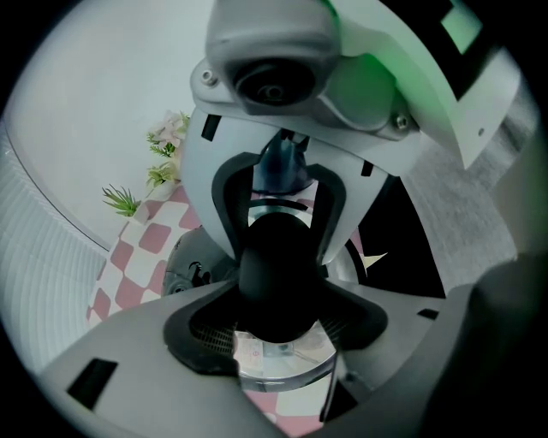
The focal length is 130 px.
The vector from the surface at (302, 226) to the surface at (218, 263) has a length of 8 centimeters.
From where the picture was taken, the surface at (302, 226) is about 11 centimeters away.
From the viewpoint of this photo, the surface at (218, 263) is 11 centimeters away.
The camera is separated from the surface at (336, 243) by 9 centimeters.
The estimated depth of the surface at (171, 291) from the camera is 8 centimeters.
The estimated depth of the surface at (181, 252) from the camera is 11 centimeters.
